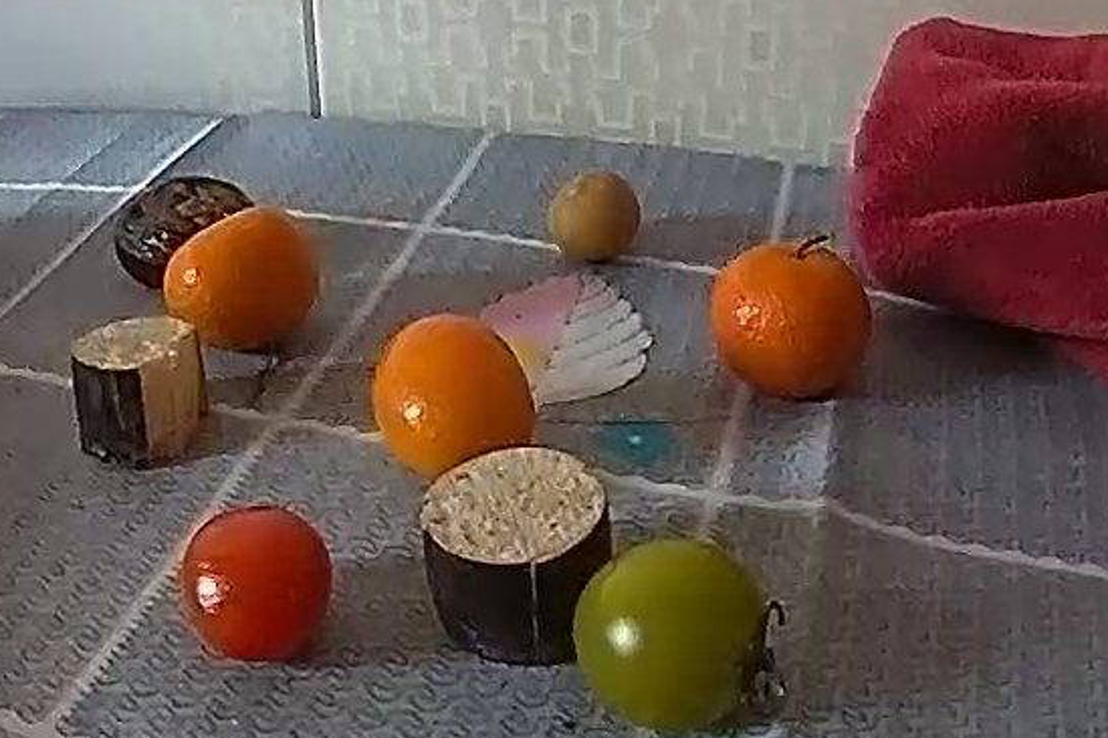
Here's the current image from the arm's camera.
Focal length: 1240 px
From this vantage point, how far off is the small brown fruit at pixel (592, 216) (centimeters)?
about 34.0 cm
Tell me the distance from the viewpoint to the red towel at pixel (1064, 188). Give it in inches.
about 11.5 in
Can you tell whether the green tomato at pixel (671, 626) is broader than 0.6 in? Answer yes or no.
yes
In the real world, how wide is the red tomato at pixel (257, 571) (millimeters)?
about 28 mm
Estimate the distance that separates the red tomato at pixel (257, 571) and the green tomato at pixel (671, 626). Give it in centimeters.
about 7.5 cm
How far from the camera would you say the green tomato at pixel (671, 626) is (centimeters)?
about 20.2 cm
